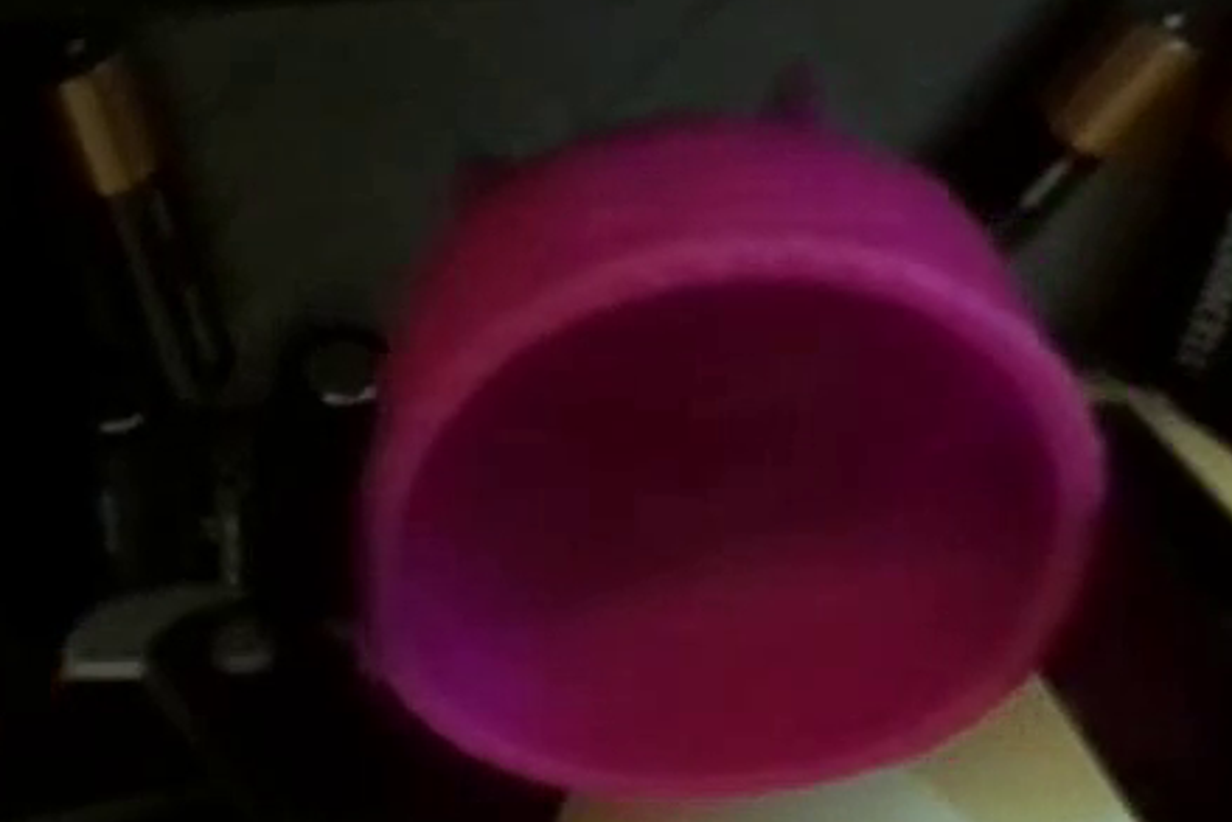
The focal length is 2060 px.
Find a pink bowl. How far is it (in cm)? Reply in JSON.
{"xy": [736, 455], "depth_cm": 17.3}
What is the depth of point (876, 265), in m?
0.145
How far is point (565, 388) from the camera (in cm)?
17.3
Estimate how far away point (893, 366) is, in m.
0.166
